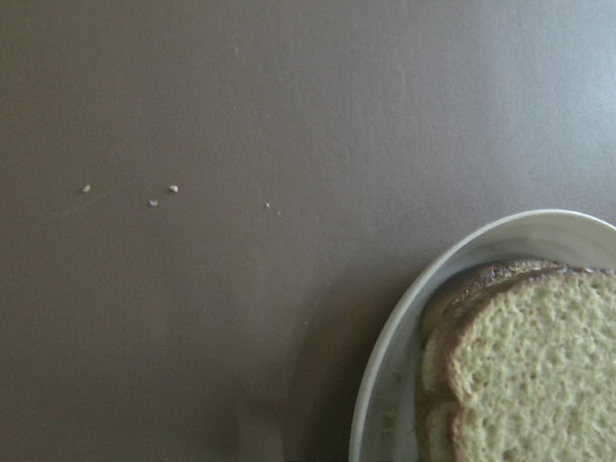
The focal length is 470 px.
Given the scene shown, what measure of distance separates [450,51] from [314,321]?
140 millimetres

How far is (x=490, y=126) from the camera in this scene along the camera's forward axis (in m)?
0.227

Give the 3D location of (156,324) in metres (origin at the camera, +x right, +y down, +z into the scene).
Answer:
(-0.052, 0.032, 0.162)

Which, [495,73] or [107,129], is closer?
[107,129]

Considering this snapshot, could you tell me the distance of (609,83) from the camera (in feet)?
0.867

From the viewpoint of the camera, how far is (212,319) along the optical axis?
0.169 meters

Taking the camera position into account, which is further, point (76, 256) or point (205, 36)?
point (205, 36)

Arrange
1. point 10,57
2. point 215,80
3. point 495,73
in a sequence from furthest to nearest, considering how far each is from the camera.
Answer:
point 495,73
point 215,80
point 10,57

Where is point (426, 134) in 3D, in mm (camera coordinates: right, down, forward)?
(53, -43, 212)

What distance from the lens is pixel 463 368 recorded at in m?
0.155

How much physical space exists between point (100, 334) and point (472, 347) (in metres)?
0.123

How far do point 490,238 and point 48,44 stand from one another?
0.613 ft

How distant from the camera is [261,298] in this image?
17.7 cm

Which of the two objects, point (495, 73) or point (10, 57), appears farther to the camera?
point (495, 73)

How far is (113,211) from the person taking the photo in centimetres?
16.0

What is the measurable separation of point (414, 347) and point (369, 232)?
0.051 metres

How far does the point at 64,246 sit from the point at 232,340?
0.065 meters

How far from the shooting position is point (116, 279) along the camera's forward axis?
0.519ft

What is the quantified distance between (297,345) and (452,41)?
157 millimetres

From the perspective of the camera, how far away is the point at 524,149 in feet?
0.770

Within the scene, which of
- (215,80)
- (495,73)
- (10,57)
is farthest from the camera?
(495,73)

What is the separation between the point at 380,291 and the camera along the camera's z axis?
0.196m

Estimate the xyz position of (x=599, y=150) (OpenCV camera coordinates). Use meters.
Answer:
(0.157, -0.044, 0.256)
